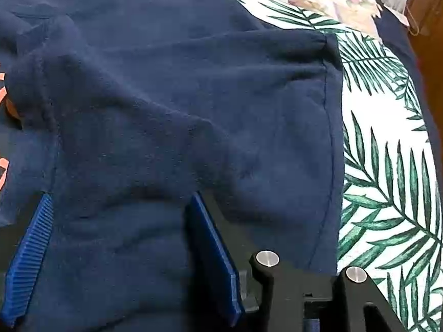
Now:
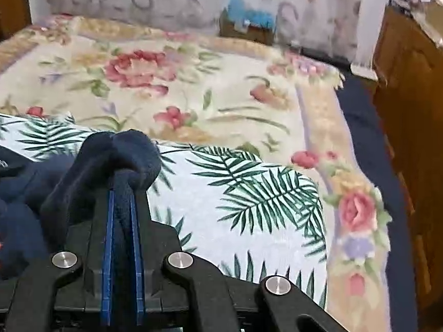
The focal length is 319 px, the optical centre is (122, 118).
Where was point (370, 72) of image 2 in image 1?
[402, 17]
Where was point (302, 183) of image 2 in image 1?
[389, 54]
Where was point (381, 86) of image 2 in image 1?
[412, 32]
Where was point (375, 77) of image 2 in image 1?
[406, 23]
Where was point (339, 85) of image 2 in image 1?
[376, 14]
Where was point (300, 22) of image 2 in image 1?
out of view
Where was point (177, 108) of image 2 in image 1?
hidden
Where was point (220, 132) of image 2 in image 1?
hidden
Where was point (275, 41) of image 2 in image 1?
out of view
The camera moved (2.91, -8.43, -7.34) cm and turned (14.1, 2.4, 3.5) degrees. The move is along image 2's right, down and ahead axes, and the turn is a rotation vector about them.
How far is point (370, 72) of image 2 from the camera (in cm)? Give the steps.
Match in image 1: (402, 17)
Lens distortion: too large to triangulate
Depth by eye ≈ 148.2 cm
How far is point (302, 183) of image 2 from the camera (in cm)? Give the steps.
Match in image 1: (389, 54)
Lens distortion: too large to triangulate
Depth by eye ≈ 28.2 cm
